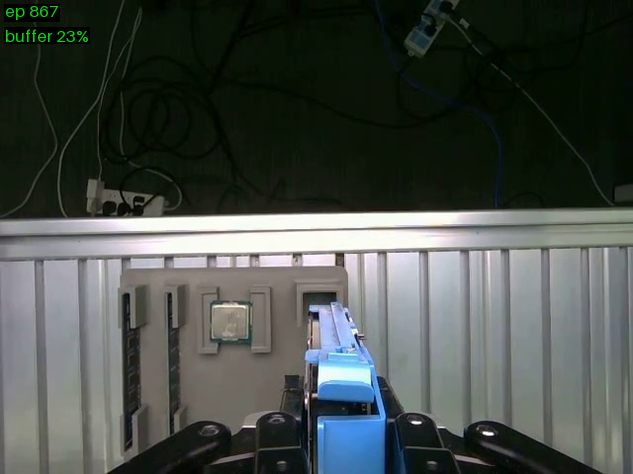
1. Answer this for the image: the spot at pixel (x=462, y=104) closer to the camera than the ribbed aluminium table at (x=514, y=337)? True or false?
false
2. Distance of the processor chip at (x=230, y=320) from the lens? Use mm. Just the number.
345
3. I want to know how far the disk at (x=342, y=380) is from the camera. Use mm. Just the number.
121
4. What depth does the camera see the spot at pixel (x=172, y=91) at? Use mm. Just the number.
1195
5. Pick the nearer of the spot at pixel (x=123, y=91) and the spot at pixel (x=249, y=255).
spot at pixel (x=249, y=255)
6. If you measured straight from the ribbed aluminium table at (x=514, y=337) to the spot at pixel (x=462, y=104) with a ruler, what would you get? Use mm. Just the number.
1038
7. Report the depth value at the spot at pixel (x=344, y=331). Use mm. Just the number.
168
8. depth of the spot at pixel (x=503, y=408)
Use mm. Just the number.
377
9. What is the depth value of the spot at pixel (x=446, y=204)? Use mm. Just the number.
1236
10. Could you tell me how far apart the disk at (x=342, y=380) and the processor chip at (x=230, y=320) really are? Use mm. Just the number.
241
